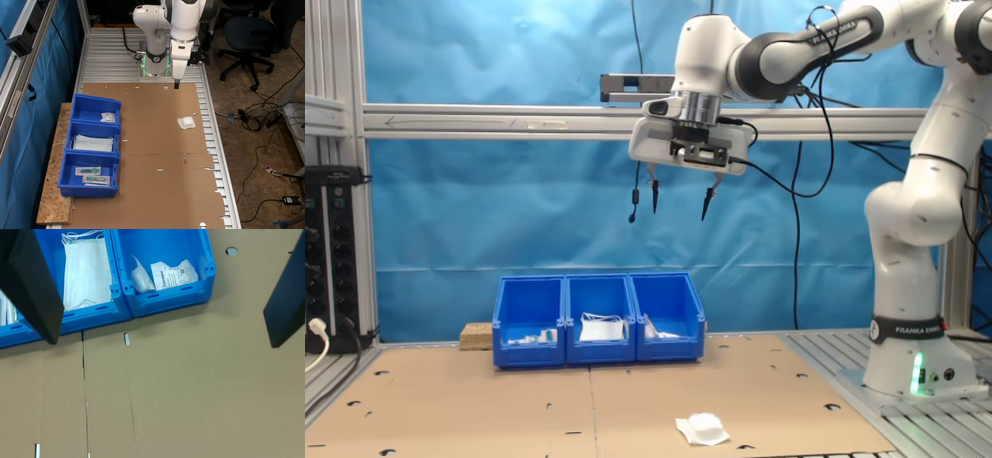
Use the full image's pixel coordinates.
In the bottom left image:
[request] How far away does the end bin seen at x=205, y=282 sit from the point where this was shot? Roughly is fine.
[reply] 0.47 m
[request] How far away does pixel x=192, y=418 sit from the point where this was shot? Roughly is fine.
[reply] 0.45 m
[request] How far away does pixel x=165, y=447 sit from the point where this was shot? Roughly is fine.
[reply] 0.43 m
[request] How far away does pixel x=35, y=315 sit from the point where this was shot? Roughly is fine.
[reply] 0.10 m
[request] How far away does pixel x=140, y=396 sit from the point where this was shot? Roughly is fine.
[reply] 0.48 m
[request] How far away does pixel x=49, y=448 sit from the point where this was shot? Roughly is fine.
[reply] 0.46 m
